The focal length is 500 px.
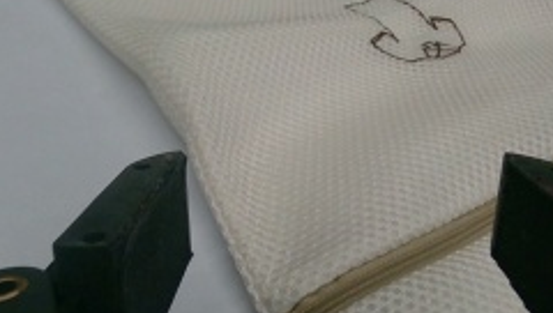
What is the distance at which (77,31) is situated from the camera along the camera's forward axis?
0.874 ft

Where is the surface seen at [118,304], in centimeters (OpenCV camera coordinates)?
(-2.2, 2.1, 7.0)

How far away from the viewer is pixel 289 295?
15.9 cm

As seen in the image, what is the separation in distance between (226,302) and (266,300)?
15 mm

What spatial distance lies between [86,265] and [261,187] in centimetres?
12.5

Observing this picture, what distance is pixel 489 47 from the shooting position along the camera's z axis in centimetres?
27.5

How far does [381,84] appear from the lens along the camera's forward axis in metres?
0.24

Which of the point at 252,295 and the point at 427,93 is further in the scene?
the point at 427,93

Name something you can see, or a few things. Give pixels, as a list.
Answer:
- mesh bag (360, 113)

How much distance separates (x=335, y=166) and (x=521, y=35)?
0.540ft

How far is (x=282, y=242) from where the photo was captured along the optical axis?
175 mm

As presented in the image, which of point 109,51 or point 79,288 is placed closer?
point 79,288

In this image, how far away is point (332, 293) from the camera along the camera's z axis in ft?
0.52

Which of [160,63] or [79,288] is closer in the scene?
[79,288]

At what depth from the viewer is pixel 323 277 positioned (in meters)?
0.16

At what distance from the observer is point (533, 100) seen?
241mm

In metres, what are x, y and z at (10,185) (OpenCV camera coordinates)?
(-0.099, 0.011, 0.189)

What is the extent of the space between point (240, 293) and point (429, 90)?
0.453 ft
